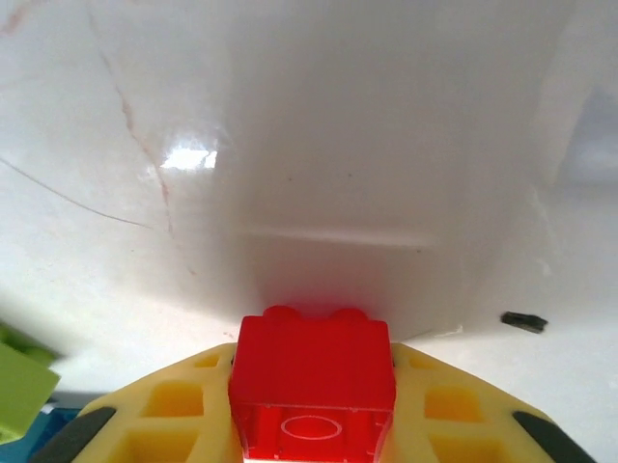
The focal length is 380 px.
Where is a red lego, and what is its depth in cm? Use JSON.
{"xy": [312, 391], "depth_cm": 7.2}
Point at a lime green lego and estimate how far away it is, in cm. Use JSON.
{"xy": [26, 380], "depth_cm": 11.3}
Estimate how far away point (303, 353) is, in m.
0.08
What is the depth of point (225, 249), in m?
0.08
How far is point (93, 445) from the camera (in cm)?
5.4
